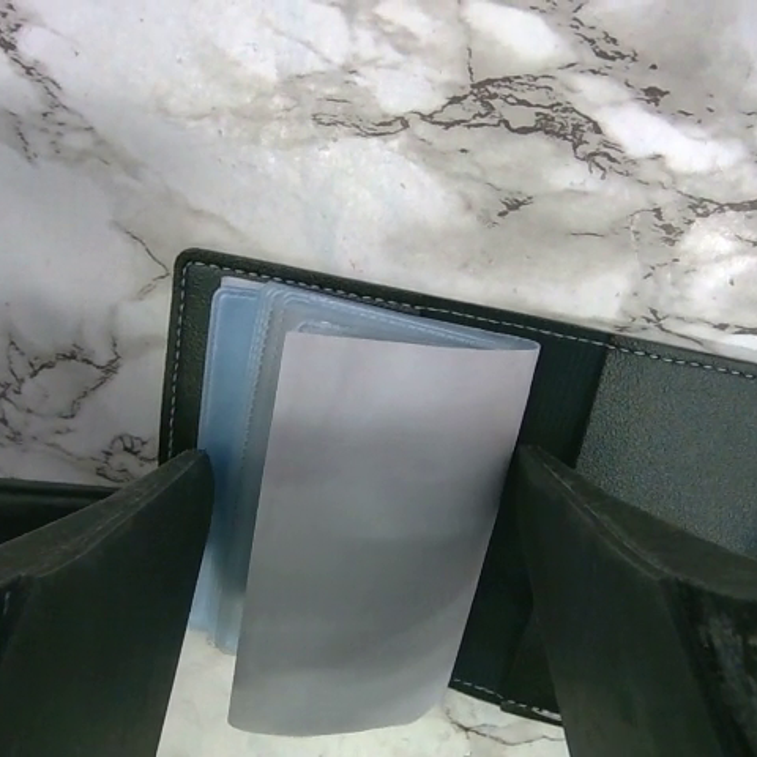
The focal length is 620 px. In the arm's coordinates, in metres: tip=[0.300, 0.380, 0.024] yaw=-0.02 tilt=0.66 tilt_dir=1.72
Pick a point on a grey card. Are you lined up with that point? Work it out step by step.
Grey card: at (393, 434)
Spot straight below the gripper: (360, 463)
Offset right in the image ~ 0.010 m
Offset up in the image ~ 0.012 m
Image right, in the arm's axes = (cos(yaw), sin(yaw)) = (cos(-0.02), sin(-0.02)) = (1.000, -0.020)
Image up, in the arm's axes = (-sin(yaw), cos(yaw)) = (0.020, 1.000)
Move = offset right * image right + offset up * image up = 0.010 * (1.000, -0.020) + 0.012 * (0.020, 1.000) = (0.010, 0.012) m
Goal = tip + move = (0.300, 0.380) + (0.010, 0.012) = (0.310, 0.392) m
Distance to move = sqrt(0.010**2 + 0.012**2) = 0.016 m
Lined up (within 0.02 m)? 0.016 < 0.02, so yes
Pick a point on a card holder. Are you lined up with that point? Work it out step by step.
Card holder: at (667, 426)
Spot straight below the gripper: (360, 463)
Offset right in the image ~ 0.072 m
Offset up in the image ~ 0.008 m
Image right, in the arm's axes = (cos(yaw), sin(yaw)) = (cos(-0.02), sin(-0.02)) = (1.000, -0.020)
Image up, in the arm's axes = (-sin(yaw), cos(yaw)) = (0.020, 1.000)
Move = offset right * image right + offset up * image up = 0.072 * (1.000, -0.020) + 0.008 * (0.020, 1.000) = (0.072, 0.007) m
Goal = tip + move = (0.300, 0.380) + (0.072, 0.007) = (0.372, 0.387) m
Distance to move = sqrt(0.072**2 + 0.007**2) = 0.072 m
Lined up (within 0.02 m)? 0.072 >= 0.02, so no
